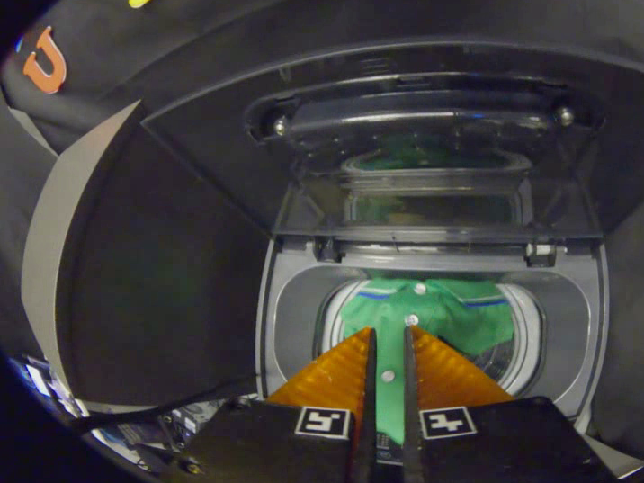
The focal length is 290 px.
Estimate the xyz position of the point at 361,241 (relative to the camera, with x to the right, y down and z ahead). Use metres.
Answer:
(0.041, 0.000, 0.307)

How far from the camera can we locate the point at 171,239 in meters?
0.29

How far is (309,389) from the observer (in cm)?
9.7

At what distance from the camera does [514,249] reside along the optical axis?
0.23m

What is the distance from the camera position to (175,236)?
0.956ft

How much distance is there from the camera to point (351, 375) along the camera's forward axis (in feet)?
0.35

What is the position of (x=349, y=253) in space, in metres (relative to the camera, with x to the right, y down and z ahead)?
(0.029, 0.014, 0.312)

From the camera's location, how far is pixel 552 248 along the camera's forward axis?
0.21 meters

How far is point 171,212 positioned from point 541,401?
336 millimetres

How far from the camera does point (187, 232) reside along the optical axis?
0.31 metres

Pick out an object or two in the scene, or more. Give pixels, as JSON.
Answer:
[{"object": "green shirt", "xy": [433, 312]}, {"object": "washing machine", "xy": [290, 321]}, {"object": "lid", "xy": [433, 150]}]

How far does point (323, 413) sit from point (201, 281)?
0.29 metres

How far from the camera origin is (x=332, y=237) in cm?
31.8
